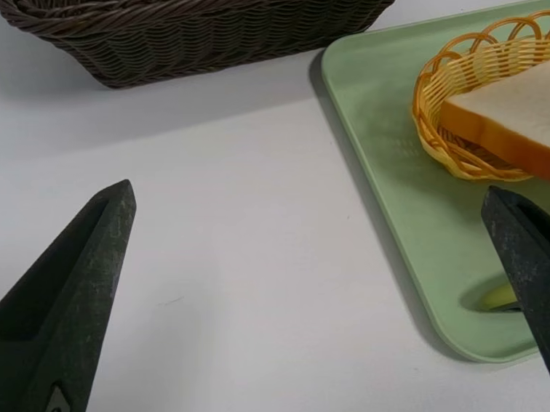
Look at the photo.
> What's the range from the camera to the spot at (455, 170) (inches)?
about 11.8 in
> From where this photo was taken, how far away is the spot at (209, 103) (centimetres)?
about 36.5 cm
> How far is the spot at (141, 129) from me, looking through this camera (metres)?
about 0.351 m
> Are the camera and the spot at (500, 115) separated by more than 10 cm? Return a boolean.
true
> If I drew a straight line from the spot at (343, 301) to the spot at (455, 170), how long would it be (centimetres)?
about 10.9 cm
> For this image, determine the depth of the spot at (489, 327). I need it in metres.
about 0.289 m
